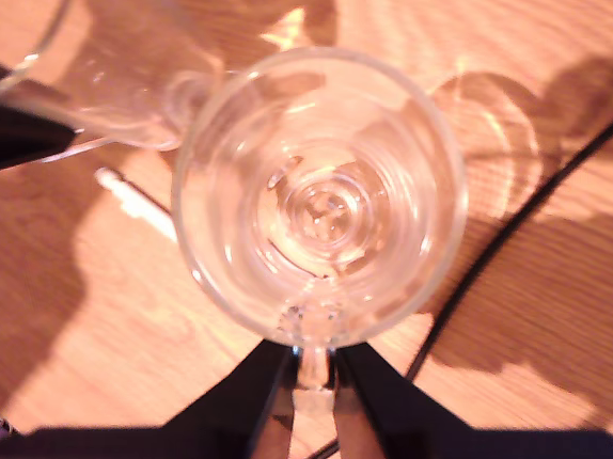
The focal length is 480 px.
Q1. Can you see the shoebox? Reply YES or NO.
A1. NO

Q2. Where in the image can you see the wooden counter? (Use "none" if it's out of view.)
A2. (553,56)

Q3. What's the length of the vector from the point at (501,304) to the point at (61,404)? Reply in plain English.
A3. Around 0.235 meters.

